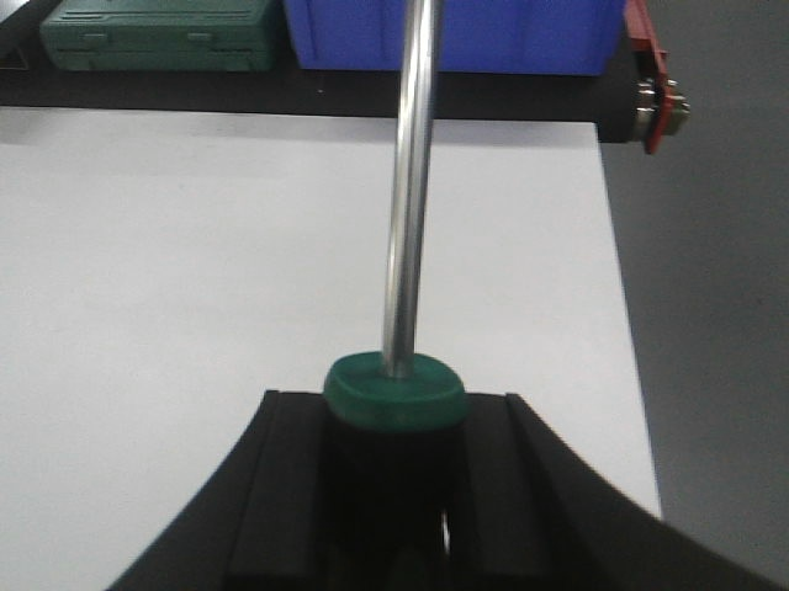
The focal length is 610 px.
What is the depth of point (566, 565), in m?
0.07
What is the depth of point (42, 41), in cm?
91.3
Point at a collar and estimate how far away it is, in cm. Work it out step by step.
Pixel: (395, 392)
Opposite edges: (323, 392), (465, 392)
Size in pixels = 465 − 323 = 142 px
Actual size ≈ 2.3 cm
Distance = focal length × actual size / size in pixels = 610 × 2.3 / 142 = 9.9 cm
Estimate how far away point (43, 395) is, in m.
0.59
